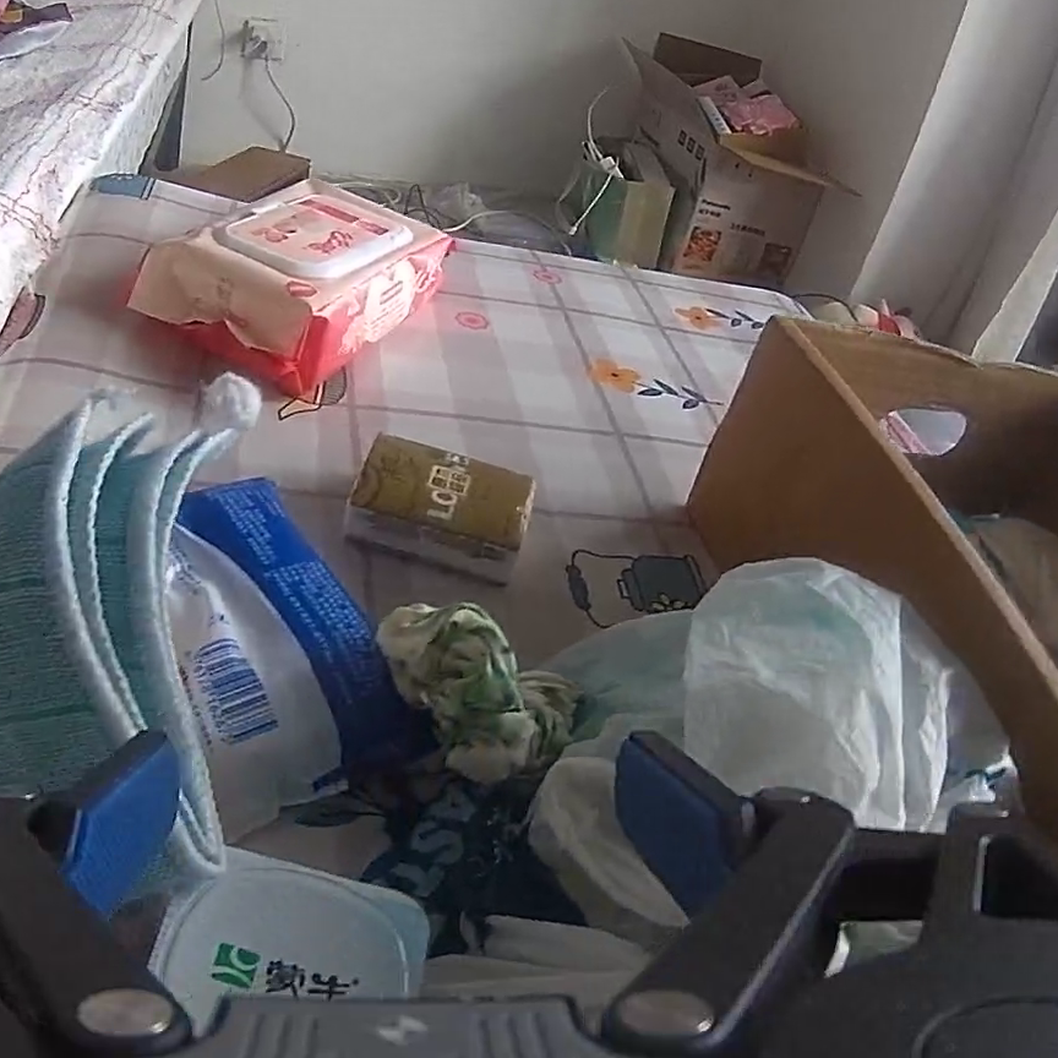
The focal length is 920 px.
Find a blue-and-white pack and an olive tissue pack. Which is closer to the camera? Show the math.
Blue-and-white pack: pixel (267, 643), depth ≈ 28.9 cm
Olive tissue pack: pixel (438, 508), depth ≈ 38.5 cm
Comparison: 28.9 < 38.5
Closer to the camera: blue-and-white pack
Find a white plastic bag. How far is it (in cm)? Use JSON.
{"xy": [806, 667], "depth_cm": 23.5}
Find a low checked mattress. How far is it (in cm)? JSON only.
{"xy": [549, 312], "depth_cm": 60.3}
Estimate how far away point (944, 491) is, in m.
0.497
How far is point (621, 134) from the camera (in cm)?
190.4
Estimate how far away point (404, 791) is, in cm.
30.2
